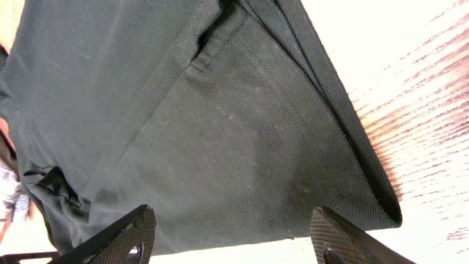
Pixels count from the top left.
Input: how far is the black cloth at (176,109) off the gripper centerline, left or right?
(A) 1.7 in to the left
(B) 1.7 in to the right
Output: A
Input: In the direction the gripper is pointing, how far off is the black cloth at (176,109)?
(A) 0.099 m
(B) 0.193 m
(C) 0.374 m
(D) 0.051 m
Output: A
